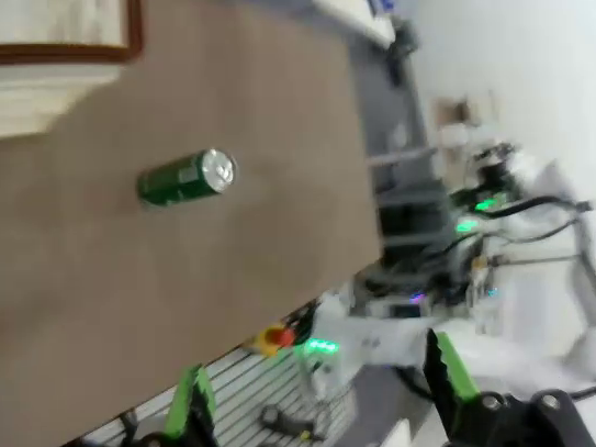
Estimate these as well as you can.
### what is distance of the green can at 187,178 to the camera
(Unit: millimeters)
Somewhere near 413 mm.

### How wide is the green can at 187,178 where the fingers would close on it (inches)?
The green can at 187,178: about 1.9 in.

